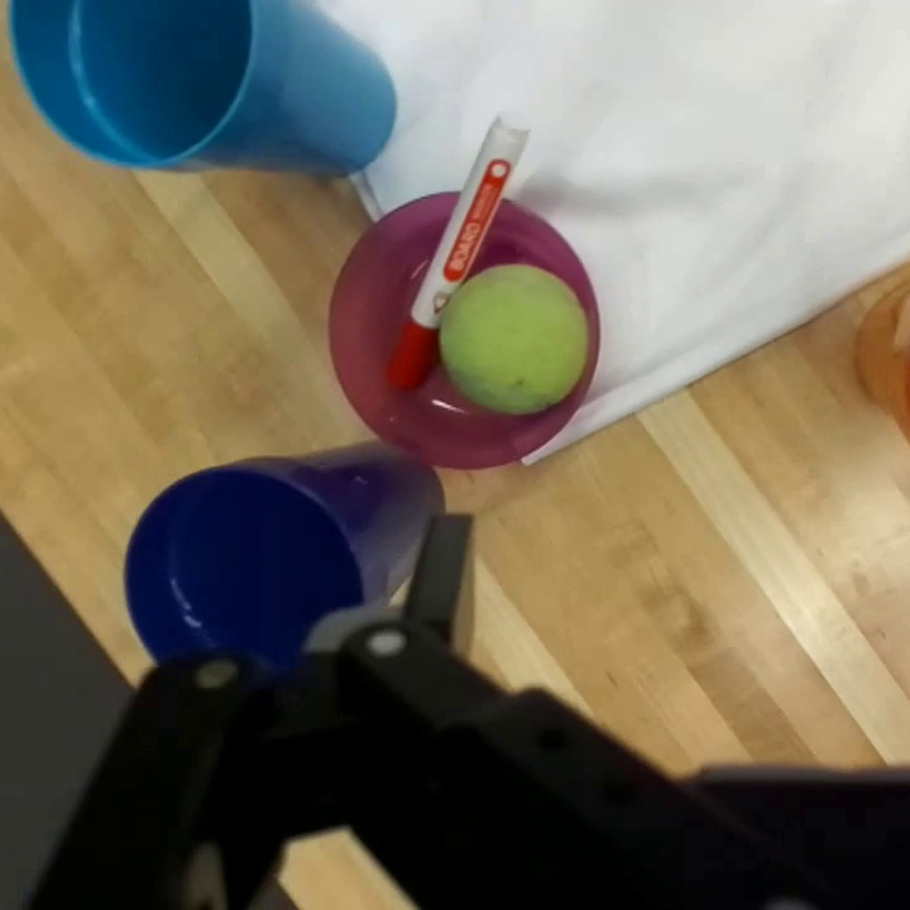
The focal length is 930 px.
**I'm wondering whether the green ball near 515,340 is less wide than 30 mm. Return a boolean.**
False

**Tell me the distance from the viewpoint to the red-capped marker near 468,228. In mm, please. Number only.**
382

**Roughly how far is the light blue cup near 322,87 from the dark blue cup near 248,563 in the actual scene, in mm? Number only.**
184

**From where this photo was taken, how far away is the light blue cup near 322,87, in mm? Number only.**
354

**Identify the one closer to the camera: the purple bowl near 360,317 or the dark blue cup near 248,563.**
dark blue cup

